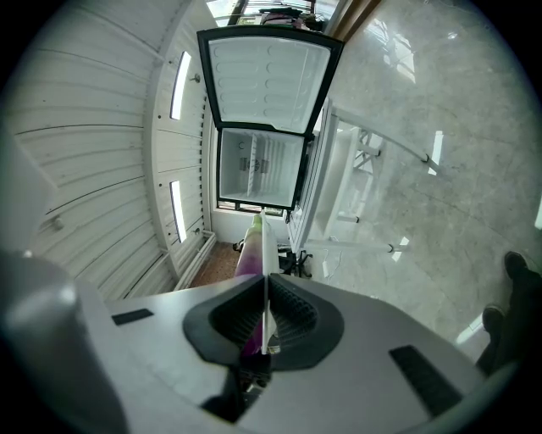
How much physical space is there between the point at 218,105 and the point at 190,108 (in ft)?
9.607

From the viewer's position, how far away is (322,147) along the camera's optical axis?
0.498 metres

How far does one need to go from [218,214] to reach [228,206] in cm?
39.9

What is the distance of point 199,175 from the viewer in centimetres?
325.0

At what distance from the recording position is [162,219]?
6.107 ft

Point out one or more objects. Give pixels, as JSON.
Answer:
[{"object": "plate", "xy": [263, 247]}, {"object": "eggplant", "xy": [247, 258]}]

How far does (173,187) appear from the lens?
5.978ft

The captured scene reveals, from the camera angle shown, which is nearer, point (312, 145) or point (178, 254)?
point (312, 145)

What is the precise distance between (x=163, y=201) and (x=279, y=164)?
244.1 centimetres

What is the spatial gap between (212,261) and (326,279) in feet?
10.383

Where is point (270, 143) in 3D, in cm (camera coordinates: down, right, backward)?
(-47.4, -0.9, -79.0)

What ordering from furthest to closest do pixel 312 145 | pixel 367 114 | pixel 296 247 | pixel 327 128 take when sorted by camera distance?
pixel 367 114, pixel 296 247, pixel 312 145, pixel 327 128

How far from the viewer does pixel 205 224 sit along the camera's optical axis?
3.949m

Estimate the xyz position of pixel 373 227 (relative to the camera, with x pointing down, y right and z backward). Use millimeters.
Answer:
(119, 941, -995)

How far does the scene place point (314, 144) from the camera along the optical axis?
1.873ft

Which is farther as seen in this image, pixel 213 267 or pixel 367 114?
pixel 213 267

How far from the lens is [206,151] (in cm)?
305.3

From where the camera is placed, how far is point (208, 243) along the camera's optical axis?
3654 mm
